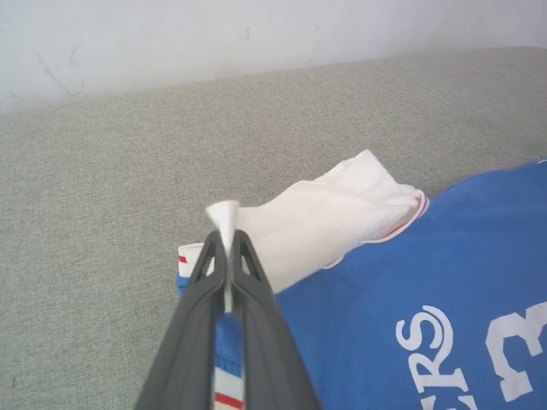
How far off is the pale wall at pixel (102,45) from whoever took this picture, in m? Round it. 0.33 m
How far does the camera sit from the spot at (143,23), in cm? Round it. 33 cm
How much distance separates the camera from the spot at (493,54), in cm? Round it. 45 cm
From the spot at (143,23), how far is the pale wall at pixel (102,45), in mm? 59 mm
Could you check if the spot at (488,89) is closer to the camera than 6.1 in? no
